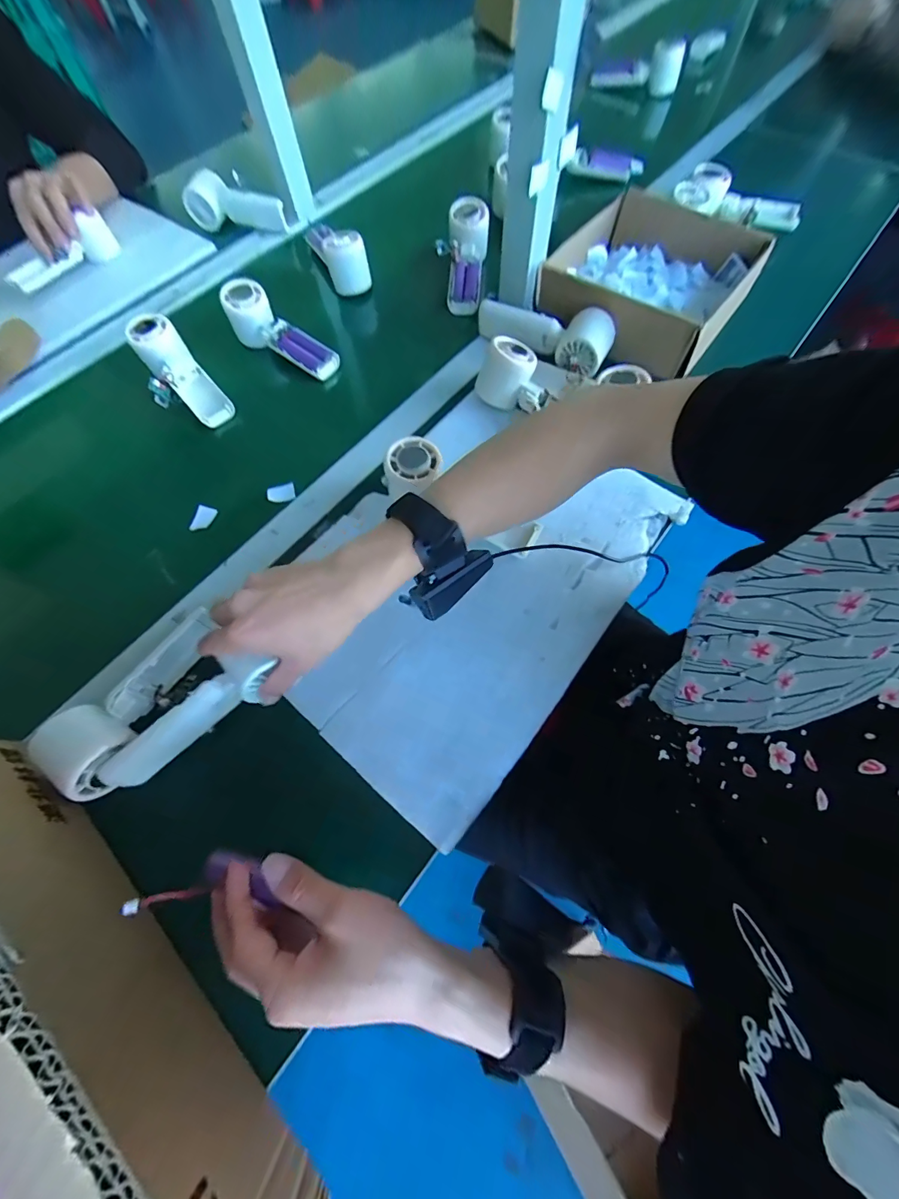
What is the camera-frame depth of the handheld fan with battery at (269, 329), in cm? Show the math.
Edge pixels: (221, 287), (326, 381)
Real span parallel to the image plane ≈ 18.5 cm
Span in the image = √((326 - 221)² + (381 - 287)²) = 141 px
Focal length ≈ 400 px
Depth = focal length × real span / span in the image = 400 × 18.5 / 141 = 52.5 cm
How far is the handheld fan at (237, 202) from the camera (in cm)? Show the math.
Edge pixels: (183, 190), (285, 231)
Real span parallel to the image plane ≈ 17.4 cm
Span in the image = √((285 - 183)² + (231 - 190)²) = 110 px
Depth = focal length × real span / span in the image = 400 × 17.4 / 110 = 63.3 cm
